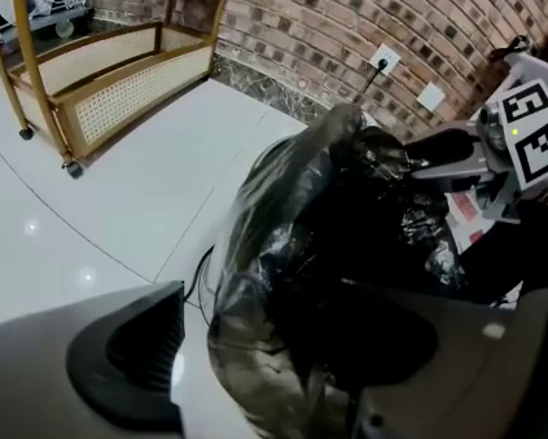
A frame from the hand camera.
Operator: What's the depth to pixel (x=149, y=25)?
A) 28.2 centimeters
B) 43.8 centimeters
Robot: B)
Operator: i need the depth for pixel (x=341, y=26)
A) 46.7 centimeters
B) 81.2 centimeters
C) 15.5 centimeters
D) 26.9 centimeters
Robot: A)
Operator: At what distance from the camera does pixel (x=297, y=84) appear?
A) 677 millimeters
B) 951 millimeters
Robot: A)
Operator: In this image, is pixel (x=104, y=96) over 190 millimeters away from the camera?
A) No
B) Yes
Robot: B)
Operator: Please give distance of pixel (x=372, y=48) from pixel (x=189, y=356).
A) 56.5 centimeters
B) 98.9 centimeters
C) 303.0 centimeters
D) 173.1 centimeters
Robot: B)
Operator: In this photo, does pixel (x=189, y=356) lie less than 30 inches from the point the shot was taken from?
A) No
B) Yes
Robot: B)
